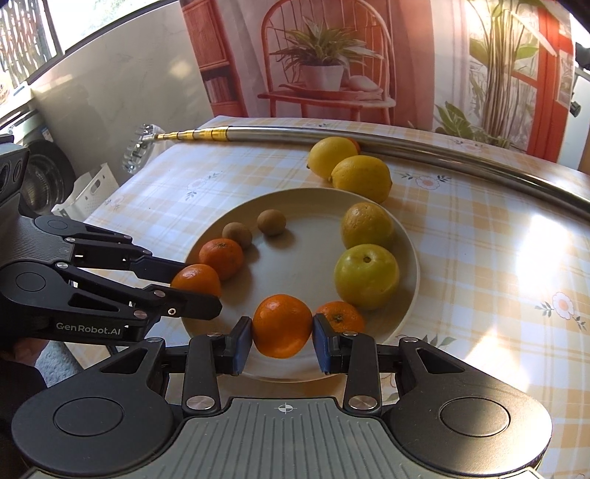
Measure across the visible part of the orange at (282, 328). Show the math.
True span ≈ 3.3 cm
Opposite edges: (282, 294), (282, 358)
Apparent span = 358 − 294 = 64 px
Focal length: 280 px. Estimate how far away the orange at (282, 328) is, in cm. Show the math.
Distance = focal length × true span / apparent span = 280 × 3.3 / 64 = 14.4 cm
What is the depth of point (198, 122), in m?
1.220
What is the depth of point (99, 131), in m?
1.086
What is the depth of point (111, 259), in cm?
17.7
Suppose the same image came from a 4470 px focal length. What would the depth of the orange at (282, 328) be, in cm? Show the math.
Distance = focal length × true span / apparent span = 4470 × 3.3 / 64 = 230.5 cm
